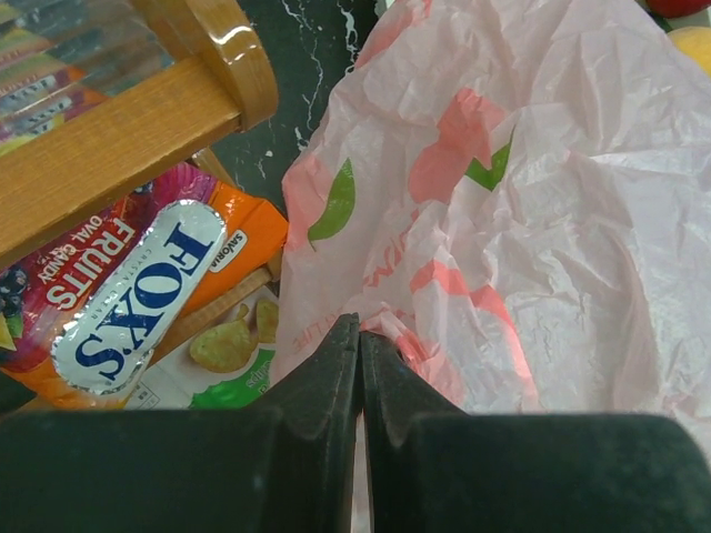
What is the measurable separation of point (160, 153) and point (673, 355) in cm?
18.2

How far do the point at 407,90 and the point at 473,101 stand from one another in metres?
0.035

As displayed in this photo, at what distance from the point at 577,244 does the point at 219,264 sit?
0.155m

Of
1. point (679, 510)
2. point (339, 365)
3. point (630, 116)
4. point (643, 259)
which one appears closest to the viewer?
point (679, 510)

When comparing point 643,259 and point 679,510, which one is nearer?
point 679,510

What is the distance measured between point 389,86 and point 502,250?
0.102 metres

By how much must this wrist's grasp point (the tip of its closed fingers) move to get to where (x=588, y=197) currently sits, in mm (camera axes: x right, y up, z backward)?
(91, 47, -38)

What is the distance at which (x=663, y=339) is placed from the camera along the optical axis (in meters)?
0.171

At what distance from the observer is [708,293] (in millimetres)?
182

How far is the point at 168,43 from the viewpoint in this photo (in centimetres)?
13.9

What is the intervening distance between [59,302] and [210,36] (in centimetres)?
14.5

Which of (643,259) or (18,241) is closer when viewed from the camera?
(18,241)

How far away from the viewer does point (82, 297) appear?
0.205 meters

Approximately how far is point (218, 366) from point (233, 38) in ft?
0.725

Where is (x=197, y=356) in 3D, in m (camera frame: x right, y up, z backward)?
(-0.094, -0.054, -0.288)

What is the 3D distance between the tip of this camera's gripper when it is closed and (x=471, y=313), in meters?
0.039

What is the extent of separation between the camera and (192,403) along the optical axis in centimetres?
28.8

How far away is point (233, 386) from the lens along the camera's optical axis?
29.7 cm

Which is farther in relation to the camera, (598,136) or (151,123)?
(598,136)

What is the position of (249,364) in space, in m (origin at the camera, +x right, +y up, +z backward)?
(-0.066, -0.062, -0.302)

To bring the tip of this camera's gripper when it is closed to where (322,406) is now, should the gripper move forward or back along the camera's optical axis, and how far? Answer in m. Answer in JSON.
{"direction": "back", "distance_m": 0.070}

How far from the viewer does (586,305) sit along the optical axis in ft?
0.581

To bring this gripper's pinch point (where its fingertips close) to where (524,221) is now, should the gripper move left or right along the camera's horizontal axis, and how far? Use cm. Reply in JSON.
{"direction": "right", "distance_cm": 6.4}

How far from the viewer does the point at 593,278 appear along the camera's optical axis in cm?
17.9

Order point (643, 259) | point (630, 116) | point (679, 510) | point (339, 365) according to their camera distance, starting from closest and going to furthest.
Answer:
point (679, 510) → point (339, 365) → point (643, 259) → point (630, 116)

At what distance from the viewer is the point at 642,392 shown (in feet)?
0.553

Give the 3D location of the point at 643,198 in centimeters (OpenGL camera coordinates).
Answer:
(11.5, 2.7, -18.8)
